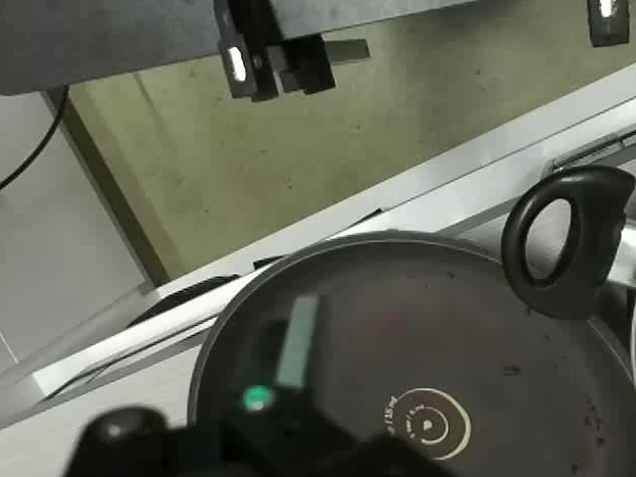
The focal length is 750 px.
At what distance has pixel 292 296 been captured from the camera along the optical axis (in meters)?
0.504

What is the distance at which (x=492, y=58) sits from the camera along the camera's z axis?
1320 millimetres

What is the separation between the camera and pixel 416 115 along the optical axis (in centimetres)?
139.3

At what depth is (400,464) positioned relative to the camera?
9.3 cm

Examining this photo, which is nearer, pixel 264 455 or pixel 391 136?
pixel 264 455

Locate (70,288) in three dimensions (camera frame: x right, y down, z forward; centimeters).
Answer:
(-43.6, 8.9, 138.5)

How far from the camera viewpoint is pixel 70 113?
1.581m

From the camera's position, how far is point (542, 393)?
49.2 cm

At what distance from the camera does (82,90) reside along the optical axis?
63.25 inches

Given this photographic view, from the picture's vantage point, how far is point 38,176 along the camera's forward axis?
55.84 inches

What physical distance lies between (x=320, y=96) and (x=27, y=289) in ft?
2.026

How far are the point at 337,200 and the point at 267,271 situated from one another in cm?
100.9

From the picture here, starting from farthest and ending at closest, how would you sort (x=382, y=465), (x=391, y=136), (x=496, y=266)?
(x=391, y=136) > (x=496, y=266) > (x=382, y=465)

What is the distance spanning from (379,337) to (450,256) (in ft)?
0.281

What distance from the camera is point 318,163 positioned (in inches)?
58.44

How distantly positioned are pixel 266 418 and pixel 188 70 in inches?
57.64

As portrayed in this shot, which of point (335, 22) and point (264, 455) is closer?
point (264, 455)

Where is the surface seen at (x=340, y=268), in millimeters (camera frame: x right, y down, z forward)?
(15, 19, 488)

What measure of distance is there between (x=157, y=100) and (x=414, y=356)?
1.169m

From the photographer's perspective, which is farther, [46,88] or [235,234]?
[235,234]

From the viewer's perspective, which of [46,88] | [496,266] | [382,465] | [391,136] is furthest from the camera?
[391,136]

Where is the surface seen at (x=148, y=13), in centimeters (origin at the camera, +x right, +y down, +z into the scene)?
(-10.9, -14.6, 50.0)

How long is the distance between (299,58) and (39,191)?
1.037 meters
